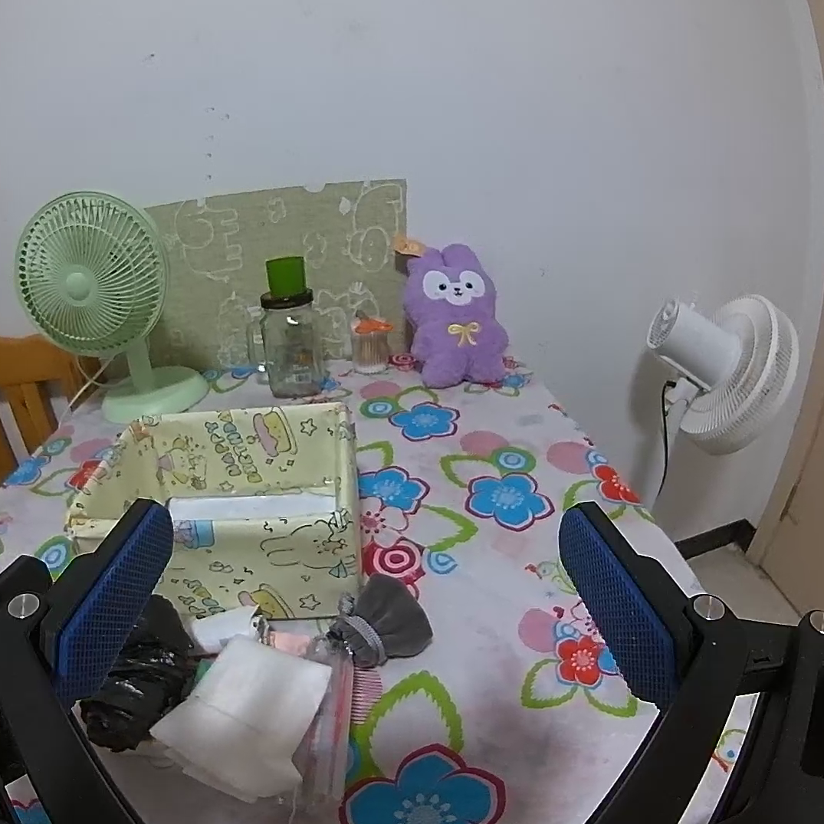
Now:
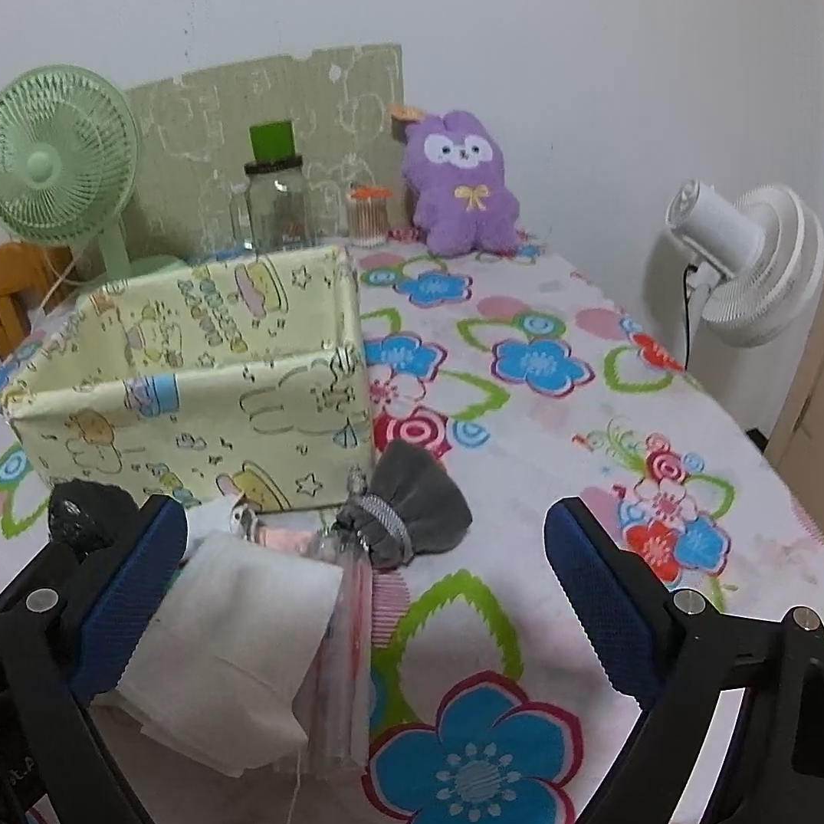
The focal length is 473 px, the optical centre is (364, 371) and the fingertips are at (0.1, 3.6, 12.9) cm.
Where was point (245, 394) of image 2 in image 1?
[265, 540]
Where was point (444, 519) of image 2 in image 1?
[411, 633]
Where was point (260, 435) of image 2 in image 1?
[274, 567]
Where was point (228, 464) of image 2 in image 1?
[248, 584]
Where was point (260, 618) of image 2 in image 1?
[272, 698]
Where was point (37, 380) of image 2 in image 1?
[92, 504]
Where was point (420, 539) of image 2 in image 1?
[392, 647]
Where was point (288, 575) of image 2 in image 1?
[292, 670]
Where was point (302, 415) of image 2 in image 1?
[306, 555]
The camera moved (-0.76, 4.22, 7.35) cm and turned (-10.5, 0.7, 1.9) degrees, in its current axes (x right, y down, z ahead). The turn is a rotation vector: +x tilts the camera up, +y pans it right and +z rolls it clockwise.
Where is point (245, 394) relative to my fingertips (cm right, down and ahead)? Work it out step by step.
Match in image 1: (265, 540)
Lens distortion: too large to triangulate
Depth by eye ≈ 20.3 cm
Right of the camera = (x − centre x) × depth ÷ focal length = (245 − 364) × 20.3 ÷ 473 = -5.1 cm
Down from the camera = (y − centre y) × depth ÷ focal length = (394 − 371) × 20.3 ÷ 473 = 1.0 cm
From the fingertips = (right, down, depth) − fingertips = (-5.1, 1.0, 20.3) − (0.1, 3.6, 12.9) = (-5.2, -2.6, 7.4) cm
Is that point where the fingertips would close? no
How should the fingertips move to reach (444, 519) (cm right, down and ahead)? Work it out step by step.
Match in image 1: (411, 633)
Lens distortion: too large to triangulate
Depth by eye ≈ 21.0 cm
Right of the camera ≈ 3.7 cm
Down from the camera ≈ 6.9 cm
From the fingertips = (right, down, depth) − fingertips = (3.7, 6.9, 21.0) − (0.1, 3.6, 12.9) = (3.6, 3.3, 8.1) cm
Is that point where the fingertips would close? no
